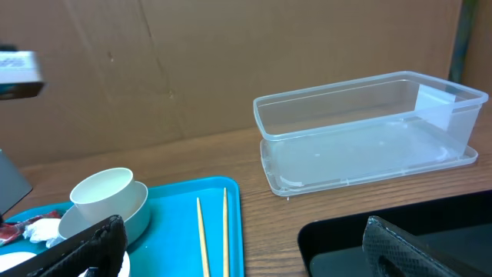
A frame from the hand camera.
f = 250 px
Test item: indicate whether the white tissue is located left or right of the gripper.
left
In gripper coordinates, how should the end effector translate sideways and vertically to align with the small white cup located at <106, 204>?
171 mm left and 131 mm down
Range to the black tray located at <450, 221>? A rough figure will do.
about 275 mm
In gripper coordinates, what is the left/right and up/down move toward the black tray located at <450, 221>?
229 mm right and 129 mm down
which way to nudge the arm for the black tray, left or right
right
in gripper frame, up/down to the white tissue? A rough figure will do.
198 mm down
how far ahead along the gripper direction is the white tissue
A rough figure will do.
about 192 mm
